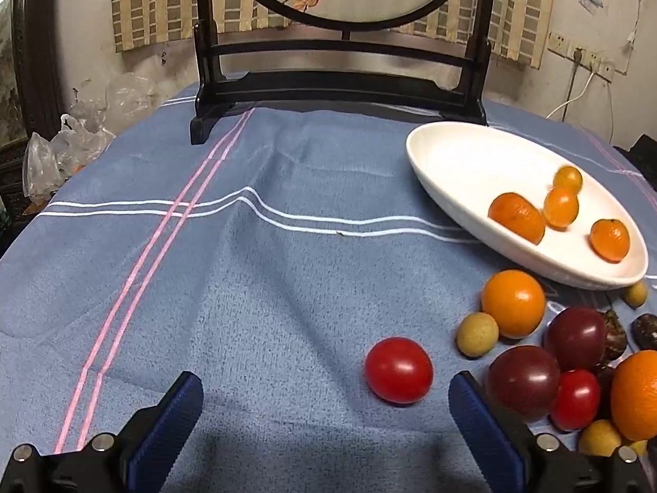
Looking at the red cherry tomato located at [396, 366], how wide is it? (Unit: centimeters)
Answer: 3.0 centimeters.
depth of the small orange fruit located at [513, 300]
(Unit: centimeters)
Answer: 14.8 centimeters.
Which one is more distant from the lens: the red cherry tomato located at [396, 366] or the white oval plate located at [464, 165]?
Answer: The white oval plate.
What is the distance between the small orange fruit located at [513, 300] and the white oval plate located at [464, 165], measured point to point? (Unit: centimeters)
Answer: 19.6 centimeters.
